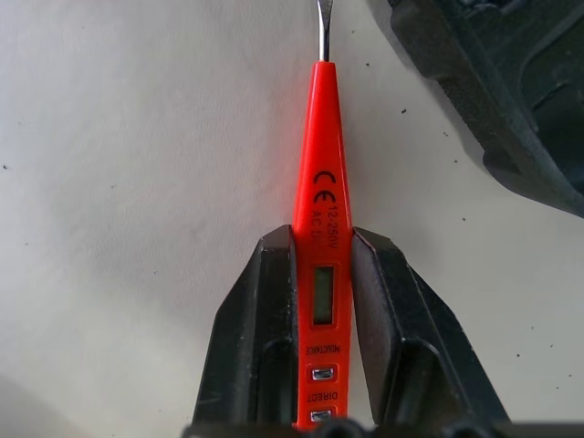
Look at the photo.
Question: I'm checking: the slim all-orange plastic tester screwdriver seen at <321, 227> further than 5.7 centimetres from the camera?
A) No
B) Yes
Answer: B)

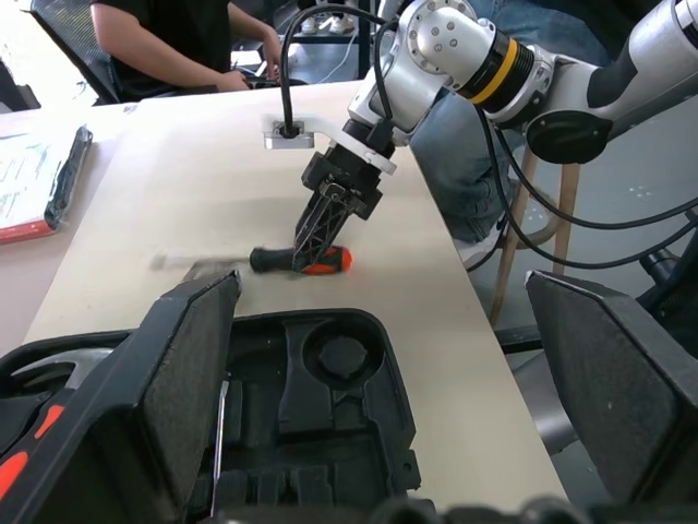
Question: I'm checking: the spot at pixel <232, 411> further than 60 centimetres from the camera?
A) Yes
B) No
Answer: B)

